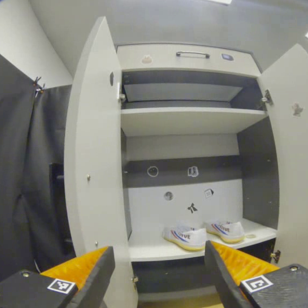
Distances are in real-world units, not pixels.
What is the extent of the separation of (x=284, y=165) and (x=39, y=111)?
140.7 cm

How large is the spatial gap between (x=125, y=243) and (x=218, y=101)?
81.4cm

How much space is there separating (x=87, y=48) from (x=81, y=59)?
32 mm

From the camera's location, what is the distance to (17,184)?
2.507 ft

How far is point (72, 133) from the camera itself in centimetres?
18.6

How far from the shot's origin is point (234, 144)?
790mm

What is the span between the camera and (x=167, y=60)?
51.9cm

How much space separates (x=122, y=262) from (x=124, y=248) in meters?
0.051

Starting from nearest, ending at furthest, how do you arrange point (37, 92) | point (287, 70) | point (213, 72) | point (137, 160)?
point (287, 70), point (213, 72), point (137, 160), point (37, 92)

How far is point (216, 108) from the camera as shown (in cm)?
51.5

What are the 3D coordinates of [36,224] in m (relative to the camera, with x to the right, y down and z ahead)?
(-0.730, 0.483, 0.800)

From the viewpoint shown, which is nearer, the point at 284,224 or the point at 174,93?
the point at 284,224

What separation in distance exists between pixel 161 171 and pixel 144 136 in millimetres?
190

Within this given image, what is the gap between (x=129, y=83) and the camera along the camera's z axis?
599mm

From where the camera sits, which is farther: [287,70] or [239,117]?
[239,117]

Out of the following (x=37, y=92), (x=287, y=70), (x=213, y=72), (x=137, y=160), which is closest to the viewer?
(x=287, y=70)

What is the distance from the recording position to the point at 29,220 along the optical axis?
78.1 cm

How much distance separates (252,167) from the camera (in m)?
0.659

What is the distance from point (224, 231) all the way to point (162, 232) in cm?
27.2

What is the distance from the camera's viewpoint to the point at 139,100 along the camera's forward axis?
761 millimetres

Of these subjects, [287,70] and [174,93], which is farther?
[174,93]

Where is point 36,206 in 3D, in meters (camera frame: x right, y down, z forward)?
(-0.744, 0.363, 0.860)

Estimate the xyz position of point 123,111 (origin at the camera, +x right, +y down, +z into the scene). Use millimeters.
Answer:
(-91, -147, 508)
